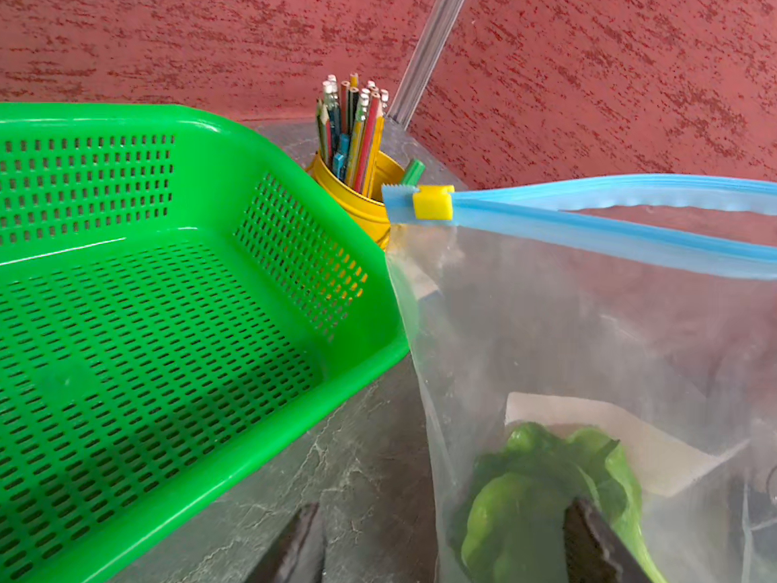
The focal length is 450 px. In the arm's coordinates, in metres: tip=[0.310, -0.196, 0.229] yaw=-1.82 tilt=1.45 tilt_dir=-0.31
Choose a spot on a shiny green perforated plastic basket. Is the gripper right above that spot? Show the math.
Shiny green perforated plastic basket: at (97, 300)
Where the gripper would land: below the image
Gap right in the image ≈ -0.172 m
Gap up in the image ≈ 0.201 m
Image right, in the arm's axes = (cos(yaw), sin(yaw)) = (cos(-1.82), sin(-1.82)) = (-0.247, -0.969)
Image up, in the arm's axes = (-sin(yaw), cos(yaw)) = (0.969, -0.247)
Move = gap right · image right + gap up · image up = -0.172 · (-0.247, -0.969) + 0.201 · (0.969, -0.247) = (0.237, 0.117) m
Goal = tip + move = (0.310, -0.196) + (0.237, 0.117) = (0.547, -0.079) m
Distance to move = √(0.237² + 0.117²) = 0.264 m
Lined up (within 0.02 m)? 0.264 ≥ 0.02, so no
